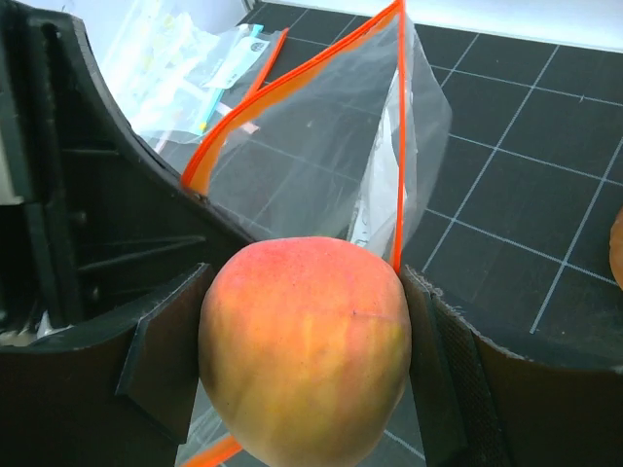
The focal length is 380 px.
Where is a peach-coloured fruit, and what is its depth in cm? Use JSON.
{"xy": [307, 380], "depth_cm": 9.9}
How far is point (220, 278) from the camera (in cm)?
11.9
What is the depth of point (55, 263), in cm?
11.8
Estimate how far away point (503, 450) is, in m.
0.071
